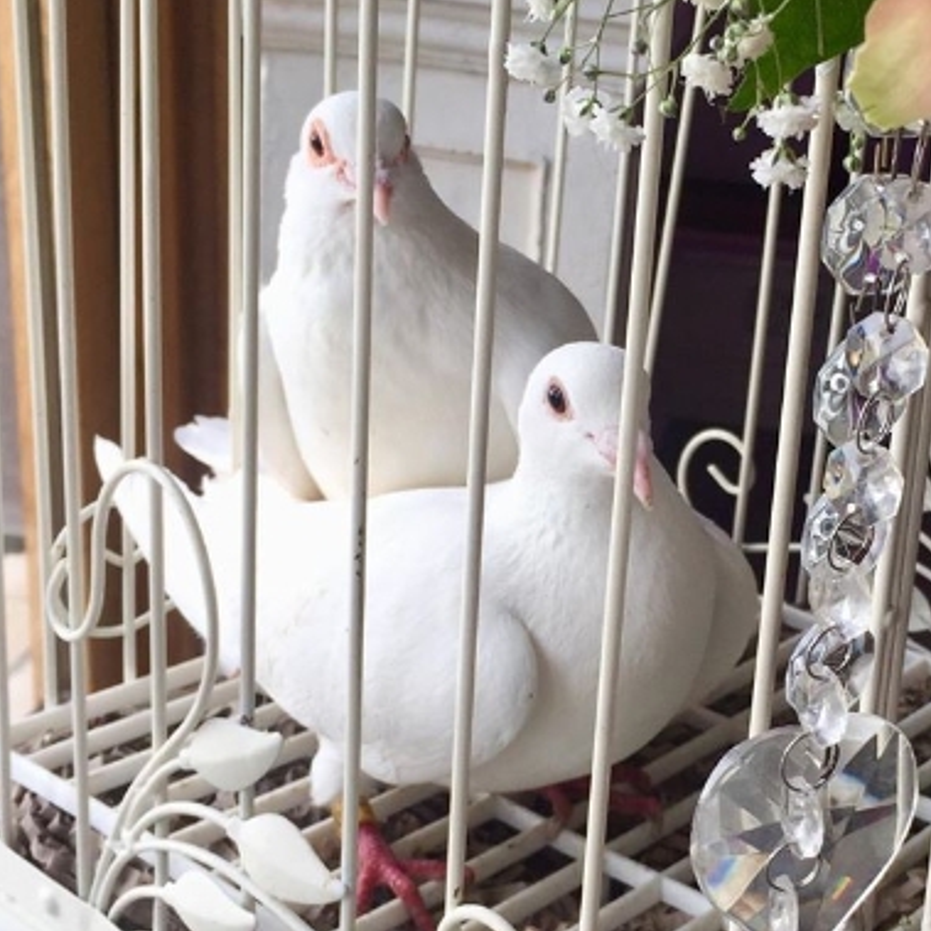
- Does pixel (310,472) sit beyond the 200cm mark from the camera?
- no
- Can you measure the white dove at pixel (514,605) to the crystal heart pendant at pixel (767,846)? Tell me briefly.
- roughly 17.6cm
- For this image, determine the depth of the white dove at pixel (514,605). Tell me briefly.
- It's 69.1cm away.
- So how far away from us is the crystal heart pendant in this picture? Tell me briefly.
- Looks like 53.3cm.
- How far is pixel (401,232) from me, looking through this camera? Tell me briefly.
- 72.5cm.
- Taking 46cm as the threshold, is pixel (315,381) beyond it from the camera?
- yes
